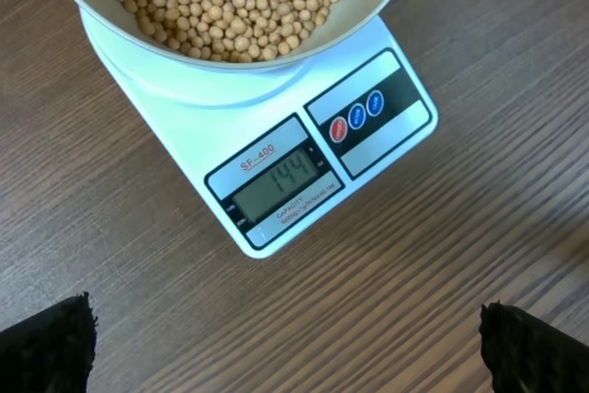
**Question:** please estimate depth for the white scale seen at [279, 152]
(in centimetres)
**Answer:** The depth is 24.9 cm.

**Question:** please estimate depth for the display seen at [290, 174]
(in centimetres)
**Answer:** The depth is 25.2 cm.

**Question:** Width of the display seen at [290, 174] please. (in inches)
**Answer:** Probably around 0.8 in.

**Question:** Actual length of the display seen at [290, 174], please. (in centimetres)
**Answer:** Somewhere around 5.0 cm.

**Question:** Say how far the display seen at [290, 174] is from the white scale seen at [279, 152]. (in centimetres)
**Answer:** It comes to 1.5 cm.

